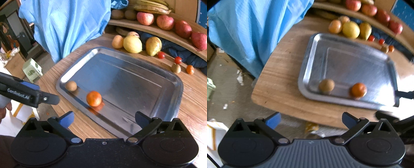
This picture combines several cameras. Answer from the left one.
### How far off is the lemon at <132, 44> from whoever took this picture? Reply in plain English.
Along the camera's viewing axis, the lemon at <132, 44> is 26.2 centimeters out.

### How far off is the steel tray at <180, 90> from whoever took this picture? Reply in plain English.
Along the camera's viewing axis, the steel tray at <180, 90> is 18.1 centimeters out.

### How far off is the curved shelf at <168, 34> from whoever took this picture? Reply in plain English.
Along the camera's viewing axis, the curved shelf at <168, 34> is 23.2 centimeters out.

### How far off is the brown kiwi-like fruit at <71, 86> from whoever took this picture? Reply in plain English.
Along the camera's viewing axis, the brown kiwi-like fruit at <71, 86> is 23.3 centimeters out.

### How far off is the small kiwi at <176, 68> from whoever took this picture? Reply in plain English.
Along the camera's viewing axis, the small kiwi at <176, 68> is 21.2 centimeters out.

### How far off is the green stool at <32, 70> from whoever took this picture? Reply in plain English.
Along the camera's viewing axis, the green stool at <32, 70> is 130.0 centimeters out.

